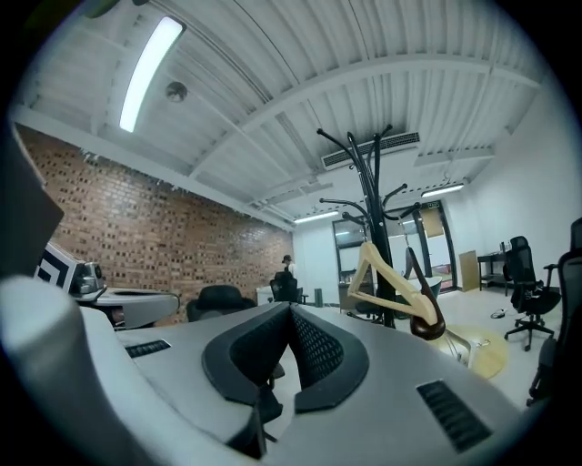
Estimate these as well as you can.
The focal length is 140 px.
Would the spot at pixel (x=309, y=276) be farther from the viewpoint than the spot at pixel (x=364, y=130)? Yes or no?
yes
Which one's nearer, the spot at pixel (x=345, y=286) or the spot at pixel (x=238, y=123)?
the spot at pixel (x=238, y=123)
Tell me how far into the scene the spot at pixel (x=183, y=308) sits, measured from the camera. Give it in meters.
2.12 m
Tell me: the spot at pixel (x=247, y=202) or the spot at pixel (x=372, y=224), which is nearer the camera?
the spot at pixel (x=372, y=224)
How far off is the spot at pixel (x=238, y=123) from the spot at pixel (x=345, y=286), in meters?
5.33 m
